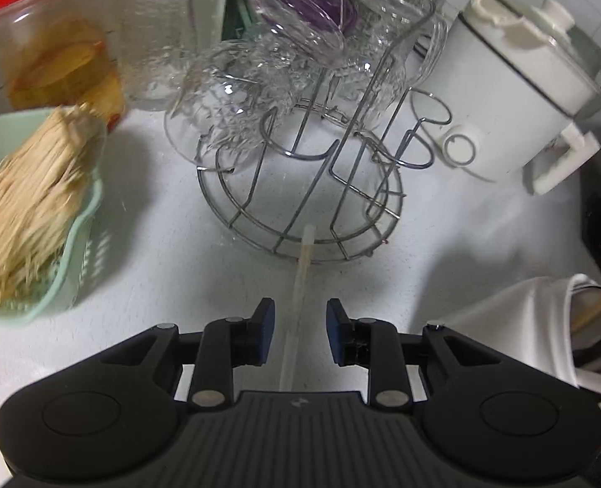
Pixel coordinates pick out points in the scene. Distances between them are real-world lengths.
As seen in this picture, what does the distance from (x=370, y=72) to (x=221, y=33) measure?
119mm

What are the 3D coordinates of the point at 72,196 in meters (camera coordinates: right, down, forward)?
(-0.100, -0.020, 0.110)

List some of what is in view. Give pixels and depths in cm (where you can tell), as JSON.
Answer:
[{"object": "wire glass rack", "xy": [302, 205]}, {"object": "white cooker", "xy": [510, 97], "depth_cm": 21.3}, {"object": "translucent straw-like stick", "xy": [298, 305], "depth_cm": 19.3}, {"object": "white worktop", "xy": [156, 243], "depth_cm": 18.6}, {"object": "red-lidded jar", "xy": [48, 47]}]

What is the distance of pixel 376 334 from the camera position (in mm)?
93

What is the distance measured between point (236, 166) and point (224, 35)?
11.0 centimetres

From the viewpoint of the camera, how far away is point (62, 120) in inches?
3.87

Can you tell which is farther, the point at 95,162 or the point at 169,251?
the point at 169,251

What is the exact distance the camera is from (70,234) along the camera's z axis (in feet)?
0.36

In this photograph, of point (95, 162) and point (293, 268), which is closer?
point (95, 162)

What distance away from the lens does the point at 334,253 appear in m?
0.21

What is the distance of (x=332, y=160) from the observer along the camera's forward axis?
0.25m

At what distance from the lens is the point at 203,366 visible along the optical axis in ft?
0.24

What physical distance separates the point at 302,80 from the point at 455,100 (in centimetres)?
18.7

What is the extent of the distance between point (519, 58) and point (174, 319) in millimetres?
332

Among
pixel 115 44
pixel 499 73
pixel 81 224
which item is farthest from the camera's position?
pixel 499 73

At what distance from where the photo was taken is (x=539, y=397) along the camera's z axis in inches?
1.92

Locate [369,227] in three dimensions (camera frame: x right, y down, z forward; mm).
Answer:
(51, -12, 229)

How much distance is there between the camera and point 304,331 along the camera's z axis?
186 millimetres
